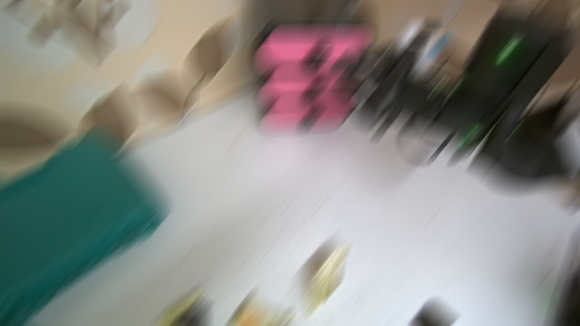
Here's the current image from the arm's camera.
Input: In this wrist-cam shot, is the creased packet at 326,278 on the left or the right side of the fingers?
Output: Right
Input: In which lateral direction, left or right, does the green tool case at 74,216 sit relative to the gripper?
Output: Left
